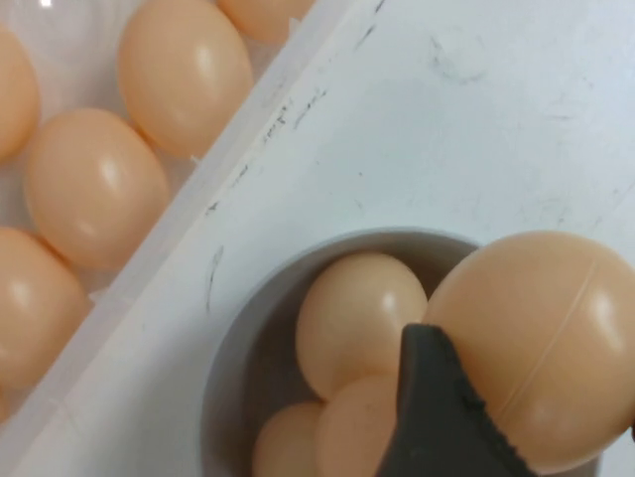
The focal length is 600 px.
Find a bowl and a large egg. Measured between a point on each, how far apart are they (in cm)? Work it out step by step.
Bowl: pixel (256, 380), depth ≈ 20.3 cm
Large egg: pixel (186, 79), depth ≈ 18.8 cm
Offset in the image plane ≈ 9.9 cm
Depth offset = 20.3 - 18.8 = 1.5 cm
Distance = √(offset in the image plane² + depth offset²) = √(9.9² + 1.5²) = 10.0 cm
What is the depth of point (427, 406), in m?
0.081
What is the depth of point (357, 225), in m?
0.216
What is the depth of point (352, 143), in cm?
21.7
